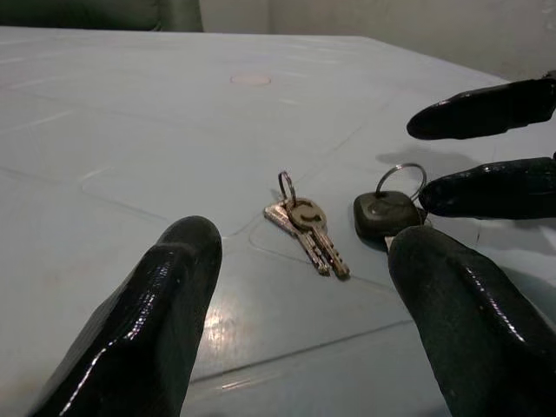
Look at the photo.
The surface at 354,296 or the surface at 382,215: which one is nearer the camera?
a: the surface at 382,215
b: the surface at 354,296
b

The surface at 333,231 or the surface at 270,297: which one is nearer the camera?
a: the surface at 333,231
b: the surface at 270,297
b

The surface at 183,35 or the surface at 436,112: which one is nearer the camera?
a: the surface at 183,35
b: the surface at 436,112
b

